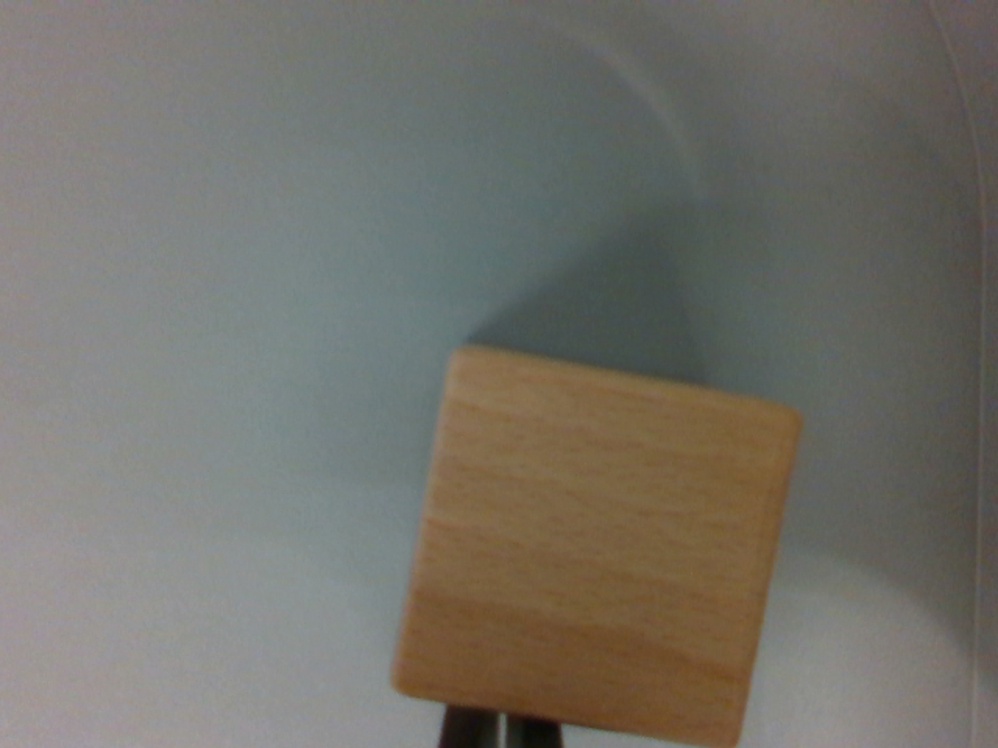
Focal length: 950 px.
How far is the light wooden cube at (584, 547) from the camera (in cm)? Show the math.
Physical size ≈ 4.4 cm
Endpoints: (421, 516), (769, 583)
Size in the image = √((769 - 421)² + (583 - 516)²) = 354 px
Depth = focal length × physical size / size in the image = 950 × 4.4 / 354 = 11.8 cm
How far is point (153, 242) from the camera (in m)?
0.151
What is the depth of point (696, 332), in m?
0.153
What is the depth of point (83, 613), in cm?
15.6
